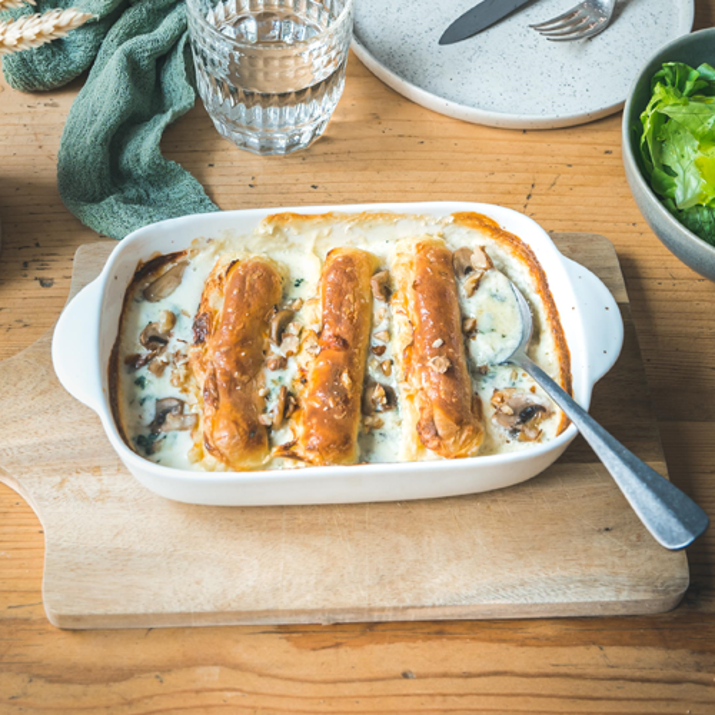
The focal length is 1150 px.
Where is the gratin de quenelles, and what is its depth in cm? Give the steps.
Pixel: (338, 346)
Edges: (110, 368), (561, 329)
Apparent span = sqrt((561 - 110)^2 + (368 - 329)^2) = 453 px
Real span: about 26.2 cm
Depth = focal length * real span / apparent span = 1150 * 26.2 / 453 = 66.5 cm
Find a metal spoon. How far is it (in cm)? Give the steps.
Pixel: (618, 461)
Edges: (512, 283), (692, 541)
Apparent span = sqrt((692 - 512)^2 + (541 - 283)^2) = 315 px
Real span: about 15.5 cm
Depth = focal length * real span / apparent span = 1150 * 15.5 / 315 = 56.6 cm
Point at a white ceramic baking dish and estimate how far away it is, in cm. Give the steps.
Pixel: (331, 481)
Edges: (56, 369), (605, 369)
Apparent span = 605 - 56 = 549 px
Real span: about 30.1 cm
Depth = focal length * real span / apparent span = 1150 * 30.1 / 549 = 63.1 cm
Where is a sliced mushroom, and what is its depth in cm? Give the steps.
Pixel: (519, 413)
Edges: (494, 392), (539, 429)
Apparent span = sqrt((539 - 494)^2 + (429 - 392)^2) = 58 px
Real span: about 3.3 cm
Depth = focal length * real span / apparent span = 1150 * 3.3 / 58 = 65.4 cm
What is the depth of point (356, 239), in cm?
70.3
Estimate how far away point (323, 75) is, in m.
0.777
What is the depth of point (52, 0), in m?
0.828
